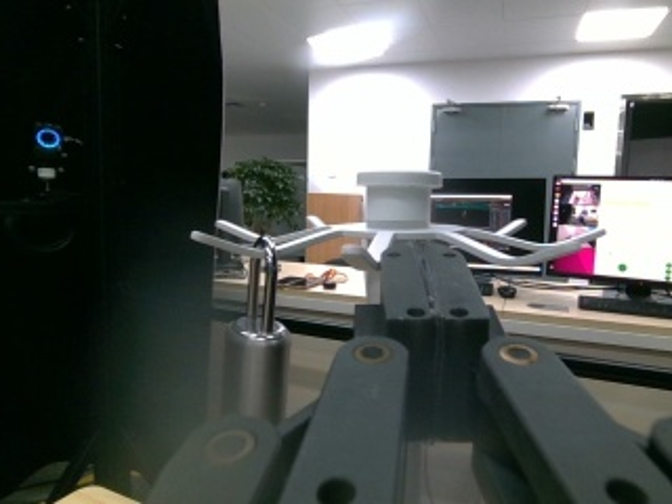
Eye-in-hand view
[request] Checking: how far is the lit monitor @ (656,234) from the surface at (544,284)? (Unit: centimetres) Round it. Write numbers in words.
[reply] Forty-three centimetres
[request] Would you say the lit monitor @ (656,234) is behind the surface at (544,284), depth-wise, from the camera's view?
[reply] No
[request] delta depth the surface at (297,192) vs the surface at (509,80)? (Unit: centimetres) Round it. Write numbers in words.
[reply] Ninety-five centimetres
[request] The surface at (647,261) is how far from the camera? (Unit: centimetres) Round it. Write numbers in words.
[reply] One hundred thirty-eight centimetres
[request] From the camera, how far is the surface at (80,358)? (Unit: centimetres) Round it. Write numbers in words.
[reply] One hundred fifty centimetres
